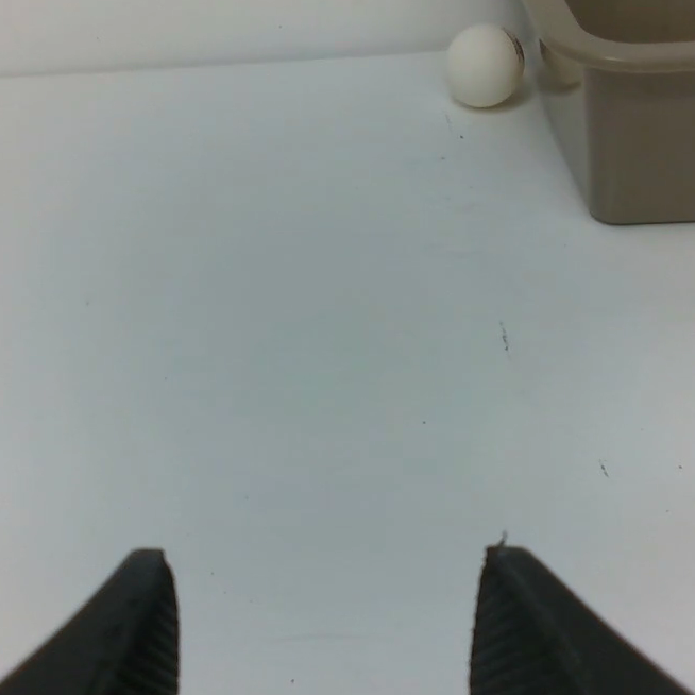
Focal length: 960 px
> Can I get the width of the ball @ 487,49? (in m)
0.039m
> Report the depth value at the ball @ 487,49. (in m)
0.494m
